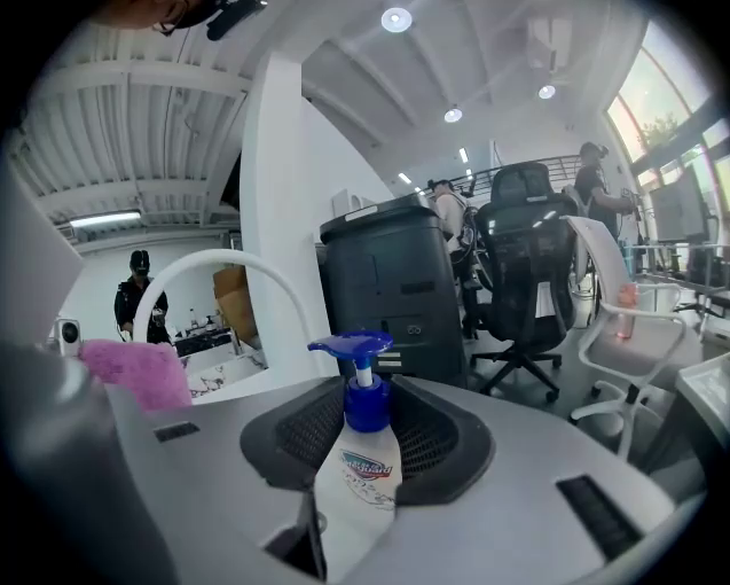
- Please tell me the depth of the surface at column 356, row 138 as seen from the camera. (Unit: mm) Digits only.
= 4338
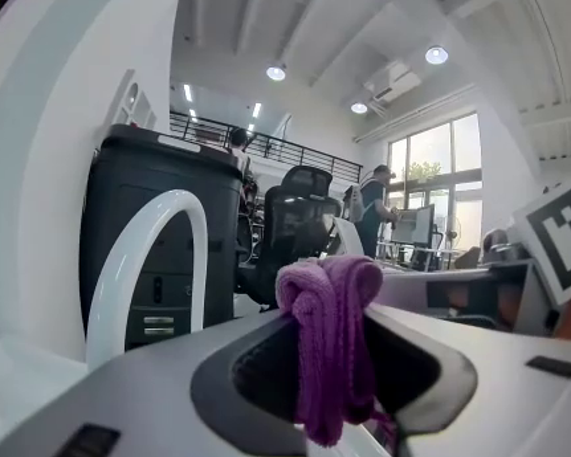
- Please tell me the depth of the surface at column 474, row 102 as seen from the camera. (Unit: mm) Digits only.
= 2891
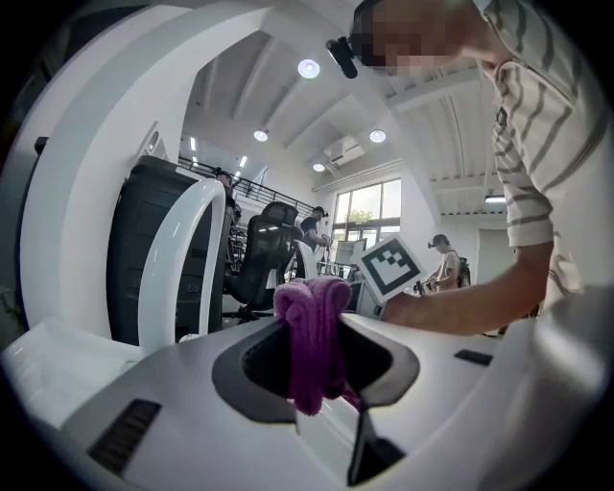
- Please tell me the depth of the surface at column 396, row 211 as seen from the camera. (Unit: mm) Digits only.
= 4642
